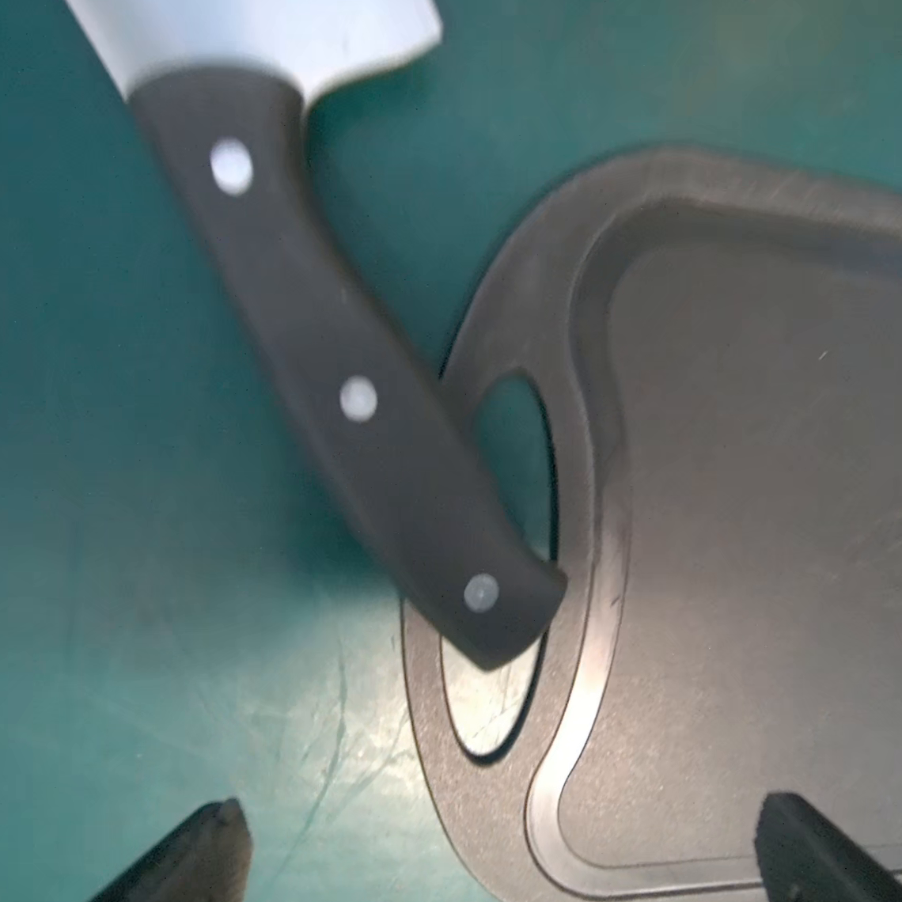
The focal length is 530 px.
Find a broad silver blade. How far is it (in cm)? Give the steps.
Location: (321, 37)
Edges: (94, 47), (432, 47)
Span in the image = 432 - 94 = 338 px
Real span ≈ 6.5 cm
Distance from the camera = focal length × real span / span in the image = 530 × 6.5 / 338 = 10.2 cm
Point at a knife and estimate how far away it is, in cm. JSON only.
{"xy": [221, 63], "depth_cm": 10.2}
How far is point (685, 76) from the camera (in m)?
0.130
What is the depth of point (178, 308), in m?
0.118
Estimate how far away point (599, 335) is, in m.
0.136
